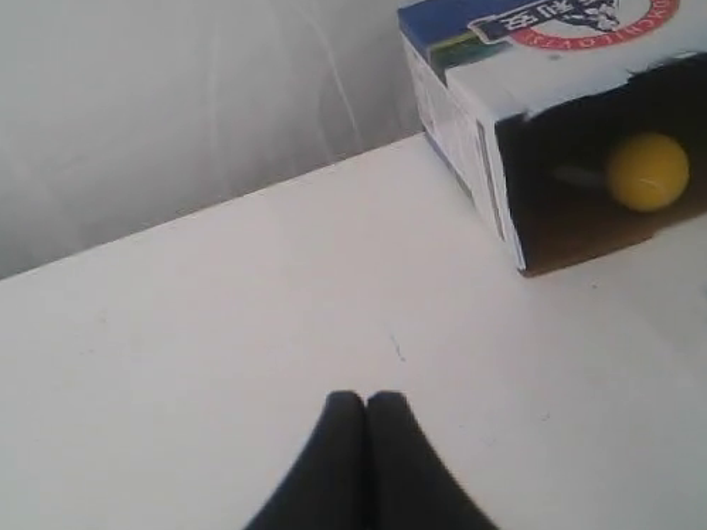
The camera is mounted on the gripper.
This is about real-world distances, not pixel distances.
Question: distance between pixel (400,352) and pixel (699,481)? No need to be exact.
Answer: 20cm

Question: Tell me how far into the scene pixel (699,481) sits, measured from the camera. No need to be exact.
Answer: 38cm

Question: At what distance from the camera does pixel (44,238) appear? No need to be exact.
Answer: 75cm

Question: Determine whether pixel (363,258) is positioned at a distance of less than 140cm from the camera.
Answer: yes

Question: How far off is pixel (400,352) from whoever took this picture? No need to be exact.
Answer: 50cm

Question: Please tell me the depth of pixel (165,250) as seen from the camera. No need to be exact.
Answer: 65cm

